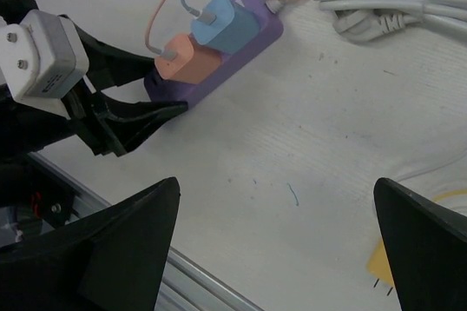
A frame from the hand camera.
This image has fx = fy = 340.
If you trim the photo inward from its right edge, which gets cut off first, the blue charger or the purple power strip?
the blue charger
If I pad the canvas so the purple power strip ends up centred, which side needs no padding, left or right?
right
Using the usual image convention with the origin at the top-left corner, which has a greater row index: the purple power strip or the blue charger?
the purple power strip
